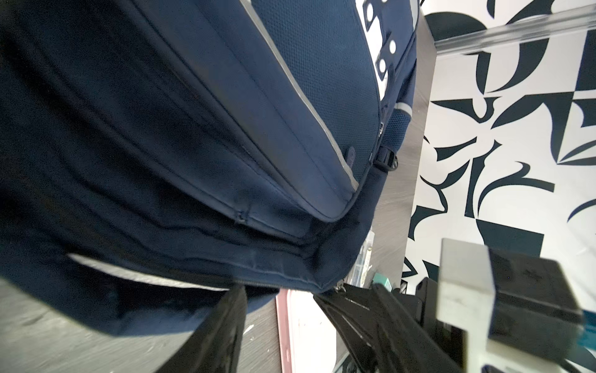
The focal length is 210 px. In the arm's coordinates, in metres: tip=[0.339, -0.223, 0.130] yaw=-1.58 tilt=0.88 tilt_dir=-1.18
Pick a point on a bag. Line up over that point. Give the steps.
Bag: pixel (203, 127)
Going straight down, the gripper lands at: (246, 263)
Gap right in the picture ≈ -0.013 m
Gap up in the picture ≈ 0.073 m
Picture right, in the arm's axes = (cos(yaw), sin(yaw)) = (cos(-1.58), sin(-1.58)) = (-0.009, -1.000)
Picture up, in the arm's axes = (-sin(yaw), cos(yaw)) = (1.000, -0.009)
Move = gap right * picture right + gap up * picture up = -0.013 * (-0.009, -1.000) + 0.073 * (1.000, -0.009) = (0.073, 0.012) m
New position = tip + move = (0.339, -0.223) + (0.073, 0.012) = (0.412, -0.211) m
Distance to move = sqrt(0.073^2 + 0.012^2) = 0.074 m
Lined up before the move (within 0.02 m)? 0.074 >= 0.02, so no
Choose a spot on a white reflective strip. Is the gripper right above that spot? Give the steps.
White reflective strip: pixel (305, 100)
Going straight down, the gripper lands at: (246, 263)
Gap right in the picture ≈ 0.053 m
Gap up in the picture ≈ 0.092 m
Picture right, in the arm's axes = (cos(yaw), sin(yaw)) = (cos(-1.58), sin(-1.58)) = (-0.009, -1.000)
Picture up, in the arm's axes = (-sin(yaw), cos(yaw)) = (1.000, -0.009)
Move = gap right * picture right + gap up * picture up = 0.053 * (-0.009, -1.000) + 0.092 * (1.000, -0.009) = (0.092, -0.054) m
New position = tip + move = (0.339, -0.223) + (0.092, -0.054) = (0.431, -0.277) m
Distance to move = sqrt(0.092^2 + (-0.054)^2) = 0.107 m
Lined up (within 0.02 m)? 0.107 >= 0.02, so no
